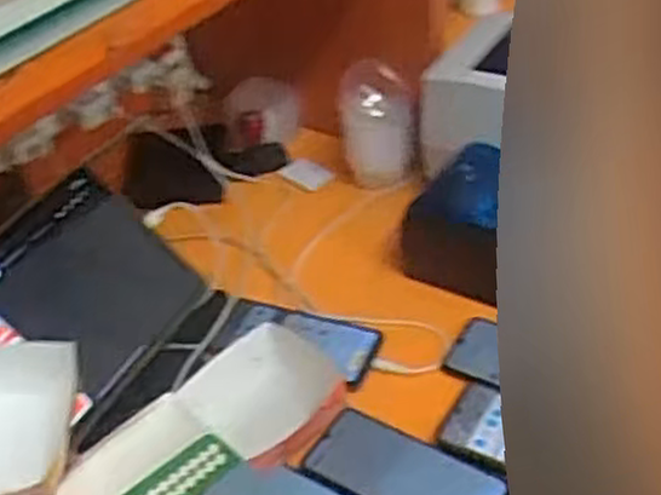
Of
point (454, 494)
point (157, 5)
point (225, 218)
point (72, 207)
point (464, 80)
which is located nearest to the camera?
point (157, 5)

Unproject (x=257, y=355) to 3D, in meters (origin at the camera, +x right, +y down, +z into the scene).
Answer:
(-0.065, 0.095, 0.808)

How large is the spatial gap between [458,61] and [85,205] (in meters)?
0.403

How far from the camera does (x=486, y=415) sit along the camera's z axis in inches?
30.29

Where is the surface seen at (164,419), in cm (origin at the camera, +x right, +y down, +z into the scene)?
(-13.7, 14.1, 75.1)

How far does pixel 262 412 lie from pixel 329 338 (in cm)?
9.7

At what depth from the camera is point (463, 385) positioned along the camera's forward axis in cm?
80.5

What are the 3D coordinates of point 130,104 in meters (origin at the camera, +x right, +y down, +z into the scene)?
(-0.231, -0.165, 1.050)

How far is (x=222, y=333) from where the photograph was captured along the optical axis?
0.889 meters

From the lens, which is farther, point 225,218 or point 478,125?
point 225,218

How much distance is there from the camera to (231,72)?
119.6cm

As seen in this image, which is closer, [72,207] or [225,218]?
[72,207]

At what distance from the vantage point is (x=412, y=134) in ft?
3.318

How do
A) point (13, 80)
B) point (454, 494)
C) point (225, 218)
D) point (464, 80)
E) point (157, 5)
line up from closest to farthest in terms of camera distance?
1. point (13, 80)
2. point (157, 5)
3. point (454, 494)
4. point (464, 80)
5. point (225, 218)

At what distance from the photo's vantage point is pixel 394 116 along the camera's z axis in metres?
1.021

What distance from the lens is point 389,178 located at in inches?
41.31

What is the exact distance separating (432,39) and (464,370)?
30.08 inches

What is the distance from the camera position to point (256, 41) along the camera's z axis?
116.1 cm

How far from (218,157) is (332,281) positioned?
224 millimetres

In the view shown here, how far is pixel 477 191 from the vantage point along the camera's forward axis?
0.873m

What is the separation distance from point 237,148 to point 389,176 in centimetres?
20.2

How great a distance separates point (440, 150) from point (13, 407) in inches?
20.01
